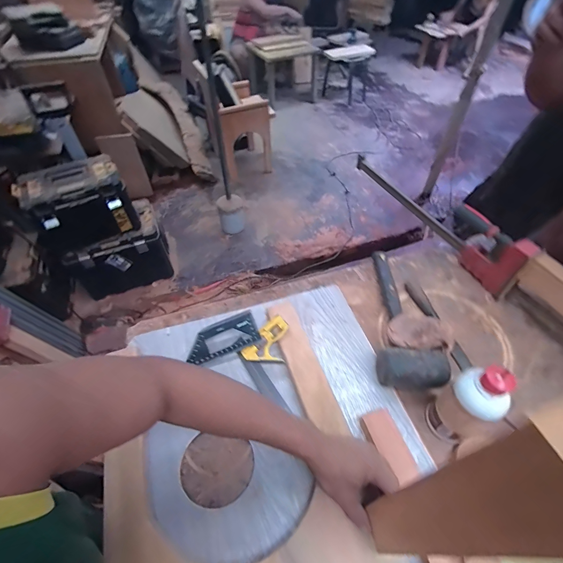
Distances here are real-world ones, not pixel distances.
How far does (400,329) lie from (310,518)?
1.137ft

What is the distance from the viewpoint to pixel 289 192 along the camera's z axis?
2.506 metres

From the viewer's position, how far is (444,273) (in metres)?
0.762

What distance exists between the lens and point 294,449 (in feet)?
1.366

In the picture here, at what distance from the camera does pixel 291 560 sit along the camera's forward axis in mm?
401

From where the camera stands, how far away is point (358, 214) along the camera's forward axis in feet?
7.589

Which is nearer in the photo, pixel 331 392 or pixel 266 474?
pixel 266 474

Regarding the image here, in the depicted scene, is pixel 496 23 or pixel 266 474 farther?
pixel 496 23

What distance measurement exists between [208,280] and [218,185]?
3.055 ft

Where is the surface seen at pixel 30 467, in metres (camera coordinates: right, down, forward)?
(-0.158, 0.117, 0.199)

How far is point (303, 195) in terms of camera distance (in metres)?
2.476

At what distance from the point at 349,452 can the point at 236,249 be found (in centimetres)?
178.2

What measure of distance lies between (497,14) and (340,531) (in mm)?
2446

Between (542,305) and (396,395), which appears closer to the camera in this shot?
(396,395)

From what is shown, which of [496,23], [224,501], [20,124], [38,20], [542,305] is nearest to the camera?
[224,501]

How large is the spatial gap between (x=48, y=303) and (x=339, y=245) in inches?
67.90

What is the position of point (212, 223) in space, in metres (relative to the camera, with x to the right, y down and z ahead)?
(-0.494, -0.420, 2.278)

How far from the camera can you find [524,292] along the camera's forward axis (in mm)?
672

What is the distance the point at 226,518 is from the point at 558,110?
7.107ft

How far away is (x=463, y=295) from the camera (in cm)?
72.4

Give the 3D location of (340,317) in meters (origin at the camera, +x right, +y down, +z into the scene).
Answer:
(0.128, 0.078, 0.678)

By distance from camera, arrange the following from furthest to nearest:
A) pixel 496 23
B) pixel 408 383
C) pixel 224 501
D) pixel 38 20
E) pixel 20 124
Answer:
1. pixel 38 20
2. pixel 496 23
3. pixel 20 124
4. pixel 408 383
5. pixel 224 501

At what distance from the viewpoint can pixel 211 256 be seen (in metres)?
2.076
